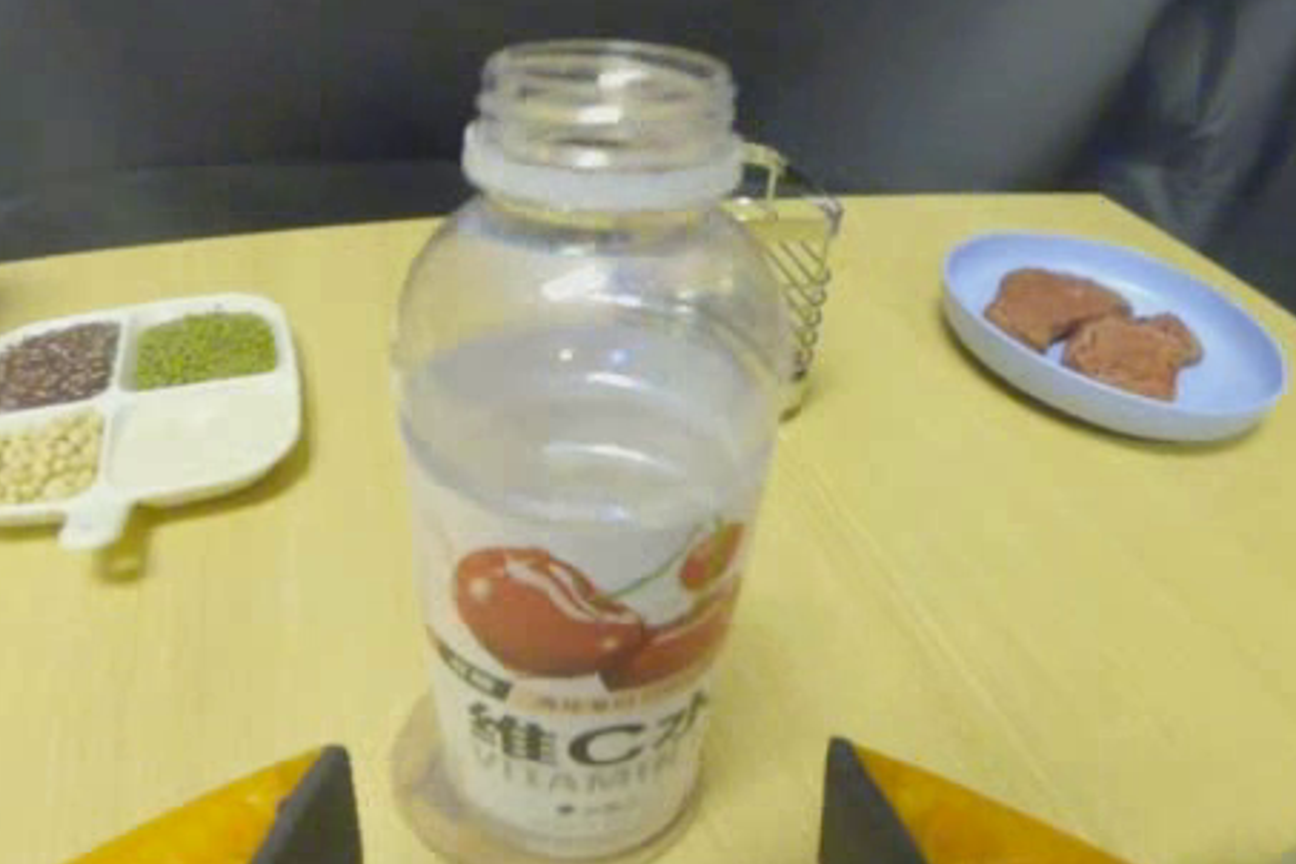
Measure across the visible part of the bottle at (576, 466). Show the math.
Actual size ≈ 5.2 cm
Endpoints: (407, 466), (771, 466)
Size in the image = 771 − 407 = 364 px
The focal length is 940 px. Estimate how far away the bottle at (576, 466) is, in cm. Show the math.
Distance = focal length × actual size / size in the image = 940 × 5.2 / 364 = 13.4 cm
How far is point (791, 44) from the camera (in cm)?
64.2
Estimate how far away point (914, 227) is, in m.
0.617
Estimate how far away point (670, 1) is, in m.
0.603
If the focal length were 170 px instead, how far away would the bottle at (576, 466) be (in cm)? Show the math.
Distance = focal length × actual size / size in the image = 170 × 5.2 / 364 = 2.4 cm
